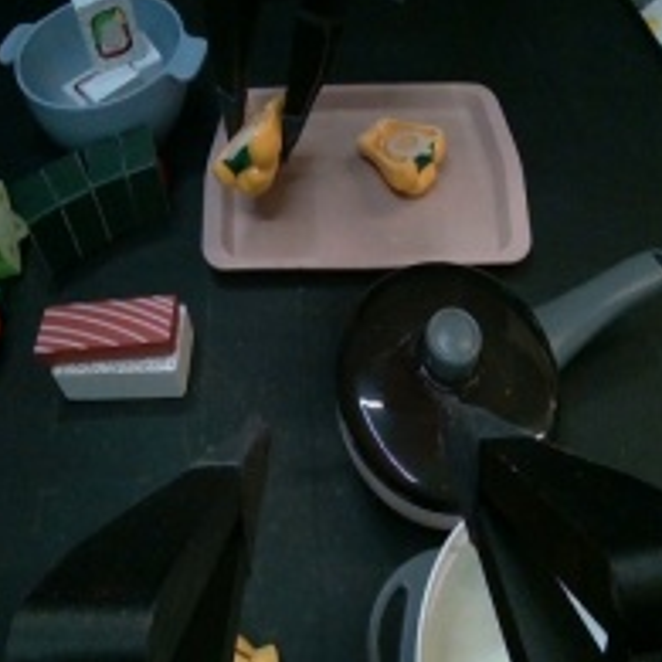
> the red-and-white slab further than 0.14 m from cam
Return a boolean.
true
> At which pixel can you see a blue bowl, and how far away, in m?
(96, 66), 0.435 m
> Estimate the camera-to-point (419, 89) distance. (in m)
about 0.476 m
